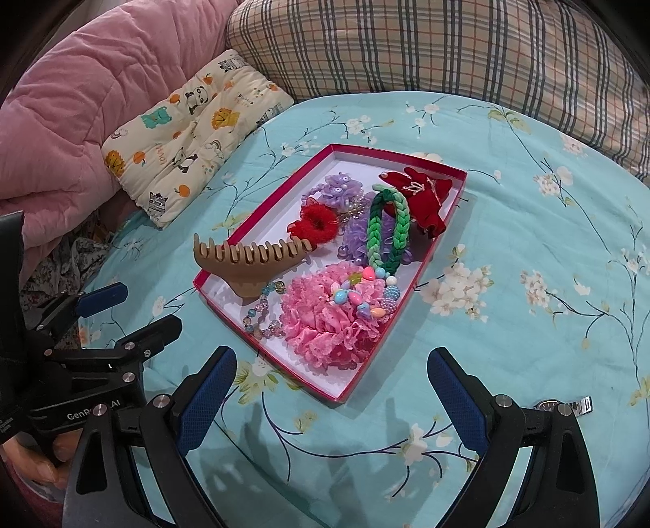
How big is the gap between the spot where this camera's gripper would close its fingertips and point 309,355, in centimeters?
5.8

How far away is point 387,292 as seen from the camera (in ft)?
0.633

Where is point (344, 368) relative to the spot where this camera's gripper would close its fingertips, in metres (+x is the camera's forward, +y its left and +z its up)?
(0.066, -0.010, -0.037)

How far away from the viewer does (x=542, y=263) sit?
0.662 feet

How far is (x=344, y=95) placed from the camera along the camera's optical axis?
1.395 feet

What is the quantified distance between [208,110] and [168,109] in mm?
102

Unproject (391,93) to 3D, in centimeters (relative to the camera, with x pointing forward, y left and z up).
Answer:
(37.4, -11.7, 35.6)

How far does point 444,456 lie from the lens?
0.133m

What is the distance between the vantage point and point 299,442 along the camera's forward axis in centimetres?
16.4

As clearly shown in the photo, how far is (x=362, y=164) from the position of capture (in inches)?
13.33

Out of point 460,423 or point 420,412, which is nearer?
point 460,423

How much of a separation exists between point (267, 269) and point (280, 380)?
0.359 ft

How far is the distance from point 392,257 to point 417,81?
1.307ft

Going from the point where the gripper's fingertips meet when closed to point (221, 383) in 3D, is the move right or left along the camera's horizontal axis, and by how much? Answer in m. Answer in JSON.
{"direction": "left", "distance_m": 0.049}

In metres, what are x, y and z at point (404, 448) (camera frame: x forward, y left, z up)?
(0.145, -0.053, -0.122)

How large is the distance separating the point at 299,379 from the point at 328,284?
0.080m

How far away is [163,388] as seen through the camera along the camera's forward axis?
0.700ft

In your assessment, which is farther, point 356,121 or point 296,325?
point 356,121

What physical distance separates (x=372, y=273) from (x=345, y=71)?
0.461 m

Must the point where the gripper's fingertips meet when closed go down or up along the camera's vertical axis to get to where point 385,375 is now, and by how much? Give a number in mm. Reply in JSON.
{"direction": "down", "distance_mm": 40}

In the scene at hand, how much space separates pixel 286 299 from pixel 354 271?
62 millimetres

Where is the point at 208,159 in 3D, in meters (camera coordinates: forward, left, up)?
(0.432, 0.252, 0.246)

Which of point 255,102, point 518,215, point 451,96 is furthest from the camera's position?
point 255,102

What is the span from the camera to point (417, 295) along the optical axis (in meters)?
0.218

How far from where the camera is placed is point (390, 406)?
16.9cm

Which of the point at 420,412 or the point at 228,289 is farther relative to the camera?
the point at 228,289

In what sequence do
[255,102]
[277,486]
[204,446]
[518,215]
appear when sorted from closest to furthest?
[277,486] → [204,446] → [518,215] → [255,102]
